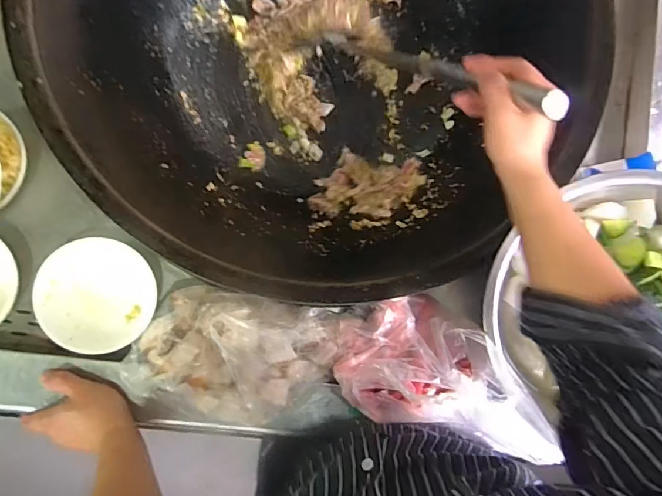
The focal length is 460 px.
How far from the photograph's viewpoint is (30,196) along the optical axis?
0.643 metres

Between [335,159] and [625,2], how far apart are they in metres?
0.589

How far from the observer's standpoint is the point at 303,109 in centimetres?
87.5

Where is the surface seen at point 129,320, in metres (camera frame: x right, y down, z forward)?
(-0.278, 0.101, 0.636)

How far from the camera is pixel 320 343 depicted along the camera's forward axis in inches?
23.87

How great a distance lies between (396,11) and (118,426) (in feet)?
2.792

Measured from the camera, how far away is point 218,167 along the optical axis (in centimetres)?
80.0

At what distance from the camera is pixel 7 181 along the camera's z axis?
1.932 feet

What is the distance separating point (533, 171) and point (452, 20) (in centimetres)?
54.7

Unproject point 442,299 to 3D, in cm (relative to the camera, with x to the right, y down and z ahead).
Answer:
(17.2, 8.0, 71.2)

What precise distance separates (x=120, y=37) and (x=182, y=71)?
4.50 inches

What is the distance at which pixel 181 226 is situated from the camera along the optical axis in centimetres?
62.9

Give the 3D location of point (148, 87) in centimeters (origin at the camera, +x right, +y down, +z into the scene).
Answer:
(-30.1, -26.5, 75.9)

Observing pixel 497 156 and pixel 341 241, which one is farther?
pixel 341 241

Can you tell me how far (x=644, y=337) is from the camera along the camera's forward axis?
37.9 cm

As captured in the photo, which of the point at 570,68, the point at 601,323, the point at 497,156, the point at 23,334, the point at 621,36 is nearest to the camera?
the point at 601,323

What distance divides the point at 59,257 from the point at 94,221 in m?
0.084

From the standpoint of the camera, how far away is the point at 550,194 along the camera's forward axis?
449 mm

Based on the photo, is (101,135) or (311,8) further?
(311,8)

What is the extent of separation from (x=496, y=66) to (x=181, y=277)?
481mm

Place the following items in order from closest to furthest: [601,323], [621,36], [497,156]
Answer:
[601,323] < [497,156] < [621,36]

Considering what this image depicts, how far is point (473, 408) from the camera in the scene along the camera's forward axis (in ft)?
1.887

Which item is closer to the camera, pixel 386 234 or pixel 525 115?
pixel 525 115
